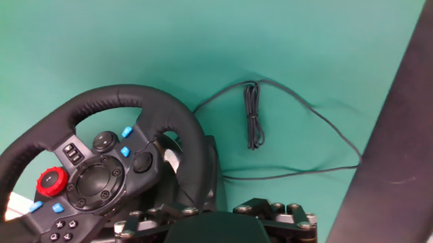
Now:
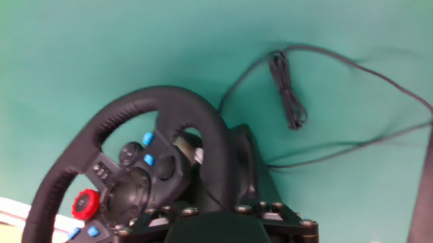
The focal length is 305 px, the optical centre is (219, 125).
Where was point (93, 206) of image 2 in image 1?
[60, 184]
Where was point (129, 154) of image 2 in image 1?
[104, 143]
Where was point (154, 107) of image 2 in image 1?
[137, 104]
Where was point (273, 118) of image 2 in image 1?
[235, 136]
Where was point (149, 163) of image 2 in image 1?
[125, 154]
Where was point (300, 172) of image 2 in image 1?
[247, 186]
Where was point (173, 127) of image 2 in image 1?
[155, 128]
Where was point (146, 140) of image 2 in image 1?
[125, 133]
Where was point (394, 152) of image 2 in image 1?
[324, 185]
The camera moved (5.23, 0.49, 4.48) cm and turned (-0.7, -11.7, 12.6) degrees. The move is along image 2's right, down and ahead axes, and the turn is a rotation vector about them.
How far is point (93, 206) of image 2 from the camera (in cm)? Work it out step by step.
Match in image 1: (60, 184)
Lens distortion: small
Corrected for the turn = (60, 184) rotated by (0.7, 11.7, -12.6) degrees = (147, 200)
Disparity in x = 147 - 93 = 54 px
Pixels from centre = 147 - 219 = -72 px
Depth = (focal length * move right - pixels from centre * move ahead) / disparity = (305 * 5.23 - (-72) * 4.48) / 54 = (1595.15 - (-322.56)) / 54 = 1917.71 / 54 = 35.5 cm
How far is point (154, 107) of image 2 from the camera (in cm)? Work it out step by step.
Match in image 1: (137, 104)
Lens distortion: small
Corrected for the turn = (137, 104) rotated by (0.7, 11.7, -12.6) degrees = (198, 112)
Disparity in x = 198 - 154 = 44 px
Pixels from centre = 198 - 219 = -21 px
Depth = (focal length * move right - pixels from centre * move ahead) / disparity = (305 * 5.23 - (-21) * 4.48) / 44 = (1595.15 - (-94.08)) / 44 = 1689.23 / 44 = 38.4 cm
